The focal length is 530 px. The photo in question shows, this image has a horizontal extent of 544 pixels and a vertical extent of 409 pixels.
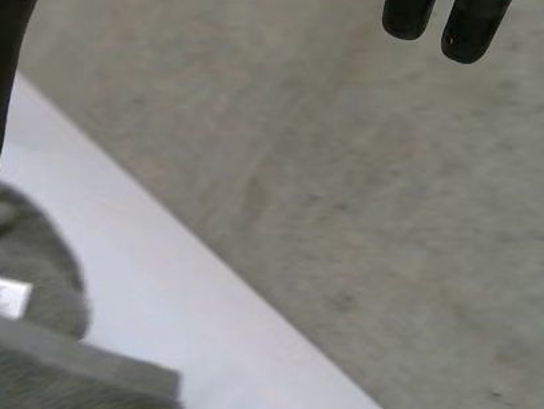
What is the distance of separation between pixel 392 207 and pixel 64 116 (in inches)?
20.98

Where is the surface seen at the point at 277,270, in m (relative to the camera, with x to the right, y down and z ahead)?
(0.007, 0.089, 0.726)

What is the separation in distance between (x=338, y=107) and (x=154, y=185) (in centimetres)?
29.9

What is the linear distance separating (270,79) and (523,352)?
45.6 cm

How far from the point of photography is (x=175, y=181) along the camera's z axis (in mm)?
776

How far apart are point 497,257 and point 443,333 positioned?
0.371ft

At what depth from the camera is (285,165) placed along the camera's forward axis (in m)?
0.715

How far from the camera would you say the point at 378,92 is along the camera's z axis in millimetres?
666

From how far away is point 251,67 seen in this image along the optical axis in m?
0.725

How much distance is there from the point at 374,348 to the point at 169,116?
1.414 feet

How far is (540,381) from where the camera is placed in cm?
62.0

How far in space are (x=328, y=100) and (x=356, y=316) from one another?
11.06 inches

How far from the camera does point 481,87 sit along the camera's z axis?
62.4cm

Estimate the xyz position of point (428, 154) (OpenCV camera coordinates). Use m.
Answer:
(0.191, -0.062, 0.649)

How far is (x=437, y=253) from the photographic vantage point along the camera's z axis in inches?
25.65

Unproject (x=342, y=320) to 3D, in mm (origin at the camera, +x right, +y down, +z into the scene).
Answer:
(91, 148, 697)

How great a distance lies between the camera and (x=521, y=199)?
2.019 feet

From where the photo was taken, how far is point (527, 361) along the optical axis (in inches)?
24.55
